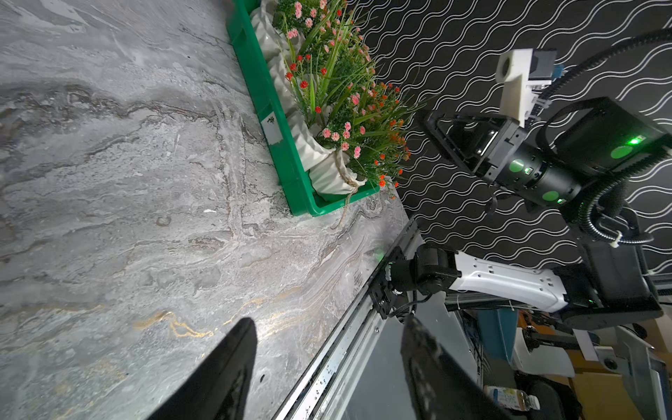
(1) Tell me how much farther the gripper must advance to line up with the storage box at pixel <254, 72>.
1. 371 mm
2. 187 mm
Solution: 1. 371 mm
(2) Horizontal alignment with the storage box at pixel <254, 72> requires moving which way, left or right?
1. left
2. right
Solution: 1. left
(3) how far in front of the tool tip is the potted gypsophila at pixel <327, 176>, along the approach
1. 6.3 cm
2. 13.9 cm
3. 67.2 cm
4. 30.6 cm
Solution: 4. 30.6 cm
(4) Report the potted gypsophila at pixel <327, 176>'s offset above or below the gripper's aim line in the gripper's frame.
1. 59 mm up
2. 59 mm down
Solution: 2. 59 mm down
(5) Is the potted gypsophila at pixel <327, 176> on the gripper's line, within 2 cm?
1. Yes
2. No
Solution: 2. No
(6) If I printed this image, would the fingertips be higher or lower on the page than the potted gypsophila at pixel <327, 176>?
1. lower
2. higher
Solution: 1. lower
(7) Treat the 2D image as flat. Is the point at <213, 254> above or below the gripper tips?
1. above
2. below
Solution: 1. above
